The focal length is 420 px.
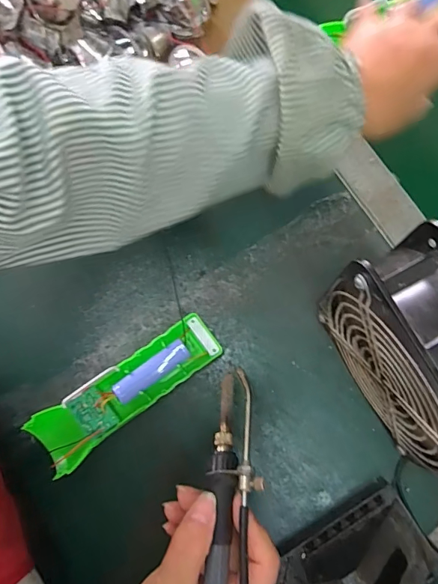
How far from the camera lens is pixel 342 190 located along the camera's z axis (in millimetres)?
387

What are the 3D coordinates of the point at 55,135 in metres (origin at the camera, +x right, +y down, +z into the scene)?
(-0.089, -0.086, 0.249)

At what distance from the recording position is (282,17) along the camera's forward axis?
0.26 metres

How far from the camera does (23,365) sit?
37.8 cm

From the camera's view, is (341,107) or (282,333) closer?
(341,107)

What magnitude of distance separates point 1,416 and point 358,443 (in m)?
0.30

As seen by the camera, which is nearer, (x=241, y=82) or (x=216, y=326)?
(x=241, y=82)

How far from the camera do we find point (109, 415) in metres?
0.34

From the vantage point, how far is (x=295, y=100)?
25.9cm

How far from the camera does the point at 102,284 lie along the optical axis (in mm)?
385

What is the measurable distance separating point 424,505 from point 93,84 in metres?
0.38

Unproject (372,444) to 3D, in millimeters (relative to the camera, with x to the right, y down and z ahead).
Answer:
(130, 128, 337)

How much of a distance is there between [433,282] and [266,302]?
0.532ft

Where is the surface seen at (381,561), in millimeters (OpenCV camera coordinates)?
(111, 181, 268)

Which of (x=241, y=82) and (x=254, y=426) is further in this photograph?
(x=254, y=426)

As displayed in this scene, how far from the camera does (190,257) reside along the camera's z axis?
15.17 inches

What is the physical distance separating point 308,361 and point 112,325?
0.17m

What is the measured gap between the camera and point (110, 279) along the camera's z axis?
15.19 inches

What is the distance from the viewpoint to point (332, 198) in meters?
0.39

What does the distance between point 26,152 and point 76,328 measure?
0.563 ft

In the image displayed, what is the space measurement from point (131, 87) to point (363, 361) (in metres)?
0.23
